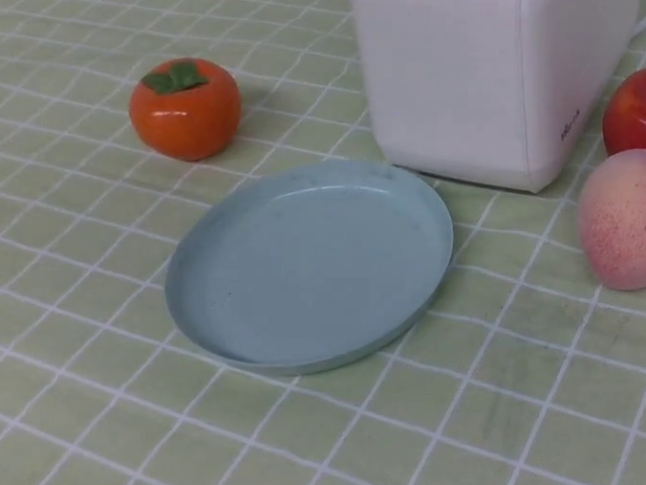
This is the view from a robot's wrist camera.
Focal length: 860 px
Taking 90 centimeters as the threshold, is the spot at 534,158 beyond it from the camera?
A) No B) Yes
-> A)
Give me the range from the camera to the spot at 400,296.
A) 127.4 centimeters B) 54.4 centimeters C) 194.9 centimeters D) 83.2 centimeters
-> B)
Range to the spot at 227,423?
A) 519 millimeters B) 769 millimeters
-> A)
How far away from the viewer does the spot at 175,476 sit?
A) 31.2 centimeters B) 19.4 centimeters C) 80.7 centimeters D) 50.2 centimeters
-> D)
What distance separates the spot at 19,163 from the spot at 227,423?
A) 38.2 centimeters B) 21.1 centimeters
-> A)
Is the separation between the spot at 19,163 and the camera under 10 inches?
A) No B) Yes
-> A)
